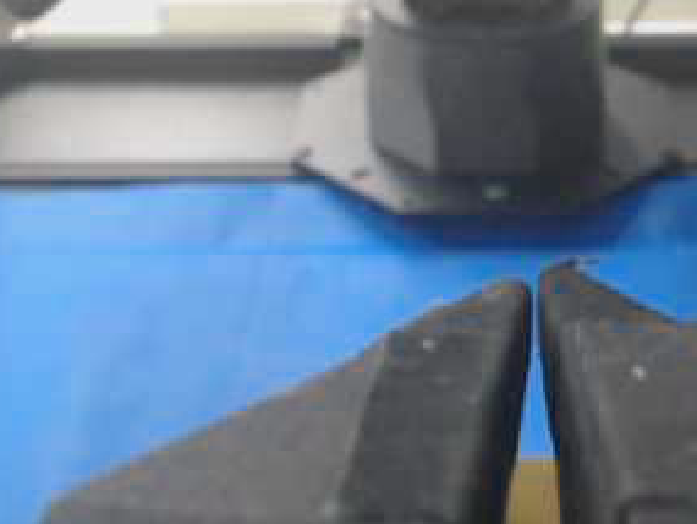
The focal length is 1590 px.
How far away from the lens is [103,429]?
572 millimetres

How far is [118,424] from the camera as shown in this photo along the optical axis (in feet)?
1.88

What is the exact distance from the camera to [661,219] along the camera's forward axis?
671mm

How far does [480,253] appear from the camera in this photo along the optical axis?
0.66 meters

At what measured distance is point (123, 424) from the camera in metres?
0.57

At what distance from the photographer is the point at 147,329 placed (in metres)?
0.62

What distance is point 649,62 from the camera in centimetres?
81.5

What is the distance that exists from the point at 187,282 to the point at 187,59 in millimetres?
222

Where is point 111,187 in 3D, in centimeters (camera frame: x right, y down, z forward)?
(-10.6, -3.3, 72.5)

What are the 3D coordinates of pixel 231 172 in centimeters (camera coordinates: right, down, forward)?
(-5.3, -4.1, 73.5)

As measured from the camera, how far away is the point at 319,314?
2.063ft

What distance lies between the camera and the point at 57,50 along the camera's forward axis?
851 millimetres

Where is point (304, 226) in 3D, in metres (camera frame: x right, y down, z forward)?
(-0.019, -0.015, 0.688)
